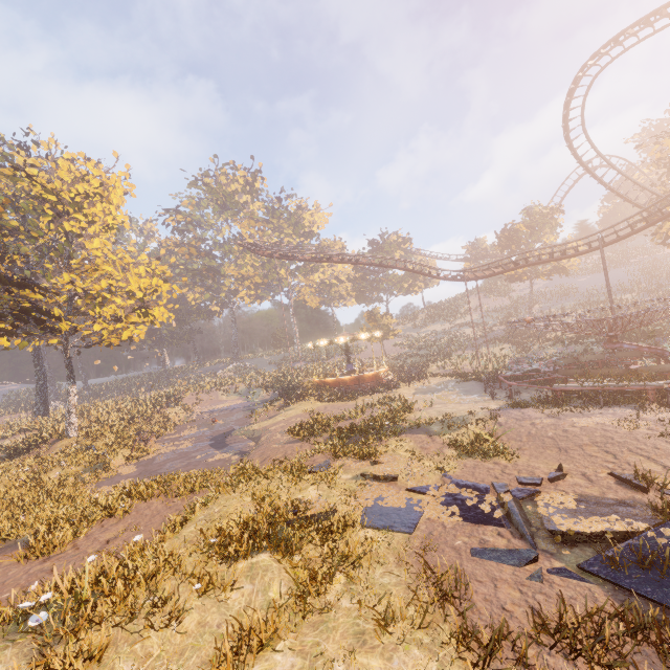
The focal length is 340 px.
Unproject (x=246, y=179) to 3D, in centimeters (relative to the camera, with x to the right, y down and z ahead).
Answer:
(-1806, -3173, 6838)

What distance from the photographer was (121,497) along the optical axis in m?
11.2

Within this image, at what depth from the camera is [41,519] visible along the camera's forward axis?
11.0 meters

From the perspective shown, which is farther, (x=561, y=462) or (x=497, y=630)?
(x=561, y=462)

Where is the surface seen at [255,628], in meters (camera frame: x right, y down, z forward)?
(-1.33, 4.93, 5.63)

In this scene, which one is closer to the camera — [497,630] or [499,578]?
[497,630]

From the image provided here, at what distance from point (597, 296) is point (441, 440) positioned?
1898 inches

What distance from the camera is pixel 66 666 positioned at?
4730mm

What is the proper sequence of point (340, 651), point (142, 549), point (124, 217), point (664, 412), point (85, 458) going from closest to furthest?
point (340, 651) → point (142, 549) → point (664, 412) → point (85, 458) → point (124, 217)

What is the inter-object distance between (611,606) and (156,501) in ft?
39.7

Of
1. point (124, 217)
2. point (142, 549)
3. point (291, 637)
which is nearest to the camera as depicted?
point (291, 637)

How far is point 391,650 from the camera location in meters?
4.91

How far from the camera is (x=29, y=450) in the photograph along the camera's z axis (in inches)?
888

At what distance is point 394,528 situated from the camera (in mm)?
7980

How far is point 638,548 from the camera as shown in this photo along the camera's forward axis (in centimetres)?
572

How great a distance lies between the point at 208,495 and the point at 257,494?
2.00 metres

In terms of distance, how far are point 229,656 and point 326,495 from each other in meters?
4.81

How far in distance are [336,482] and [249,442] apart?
10386 mm

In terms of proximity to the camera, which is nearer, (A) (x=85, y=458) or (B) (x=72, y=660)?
(B) (x=72, y=660)

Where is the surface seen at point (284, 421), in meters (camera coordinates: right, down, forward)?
(-3.30, 5.62, 21.78)

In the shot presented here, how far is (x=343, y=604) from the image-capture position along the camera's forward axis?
5.93 meters

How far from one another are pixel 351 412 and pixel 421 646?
1479 cm

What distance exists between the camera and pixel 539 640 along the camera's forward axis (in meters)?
4.71
